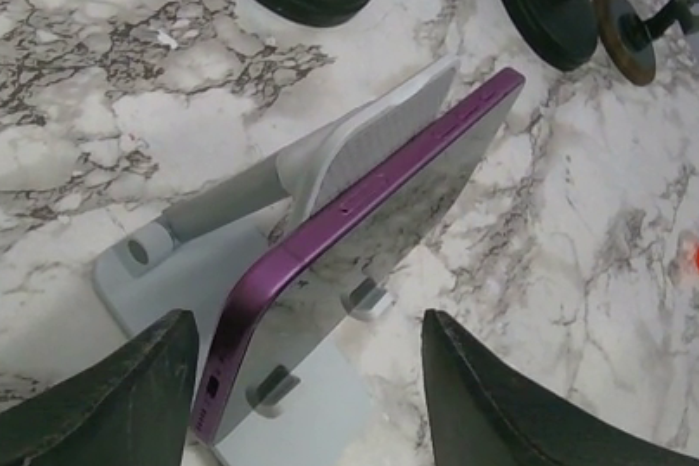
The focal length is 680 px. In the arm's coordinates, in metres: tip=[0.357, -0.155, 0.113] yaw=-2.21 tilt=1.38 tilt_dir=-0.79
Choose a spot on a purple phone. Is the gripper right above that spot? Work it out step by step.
Purple phone: pixel (305, 284)
Going straight down, the gripper lands at: (284, 337)
Error right in the image ≈ -0.003 m
Error up in the image ≈ 0.008 m
Image right, in the arm's axes = (cos(yaw), sin(yaw)) = (cos(-2.21), sin(-2.21)) = (-0.597, -0.803)
Image up, in the arm's axes = (-sin(yaw), cos(yaw)) = (0.803, -0.597)
Move = error right × image right + error up × image up = -0.003 × (-0.597, -0.803) + 0.008 × (0.803, -0.597) = (0.008, -0.002) m
New position = tip + move = (0.357, -0.155) + (0.008, -0.002) = (0.365, -0.157) m
Length of the move = √(0.008² + (-0.002)²) = 0.008 m
Lined up (within 0.02 m)? 0.008 < 0.02, so yes
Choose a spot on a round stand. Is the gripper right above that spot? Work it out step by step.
Round stand: pixel (554, 25)
Going straight down, the gripper lands at: (284, 337)
Error right in the image ≈ 0.261 m
Error up in the image ≈ 0.301 m
Image right, in the arm's axes = (cos(yaw), sin(yaw)) = (cos(-2.21), sin(-2.21)) = (-0.597, -0.803)
Image up, in the arm's axes = (-sin(yaw), cos(yaw)) = (0.803, -0.597)
Move = error right × image right + error up × image up = 0.261 × (-0.597, -0.803) + 0.301 × (0.803, -0.597) = (0.086, -0.389) m
New position = tip + move = (0.357, -0.155) + (0.086, -0.389) = (0.443, -0.544) m
Length of the move = √(0.086² + (-0.389)²) = 0.398 m
Lined up (within 0.02 m)? 0.398 ≥ 0.02, so no
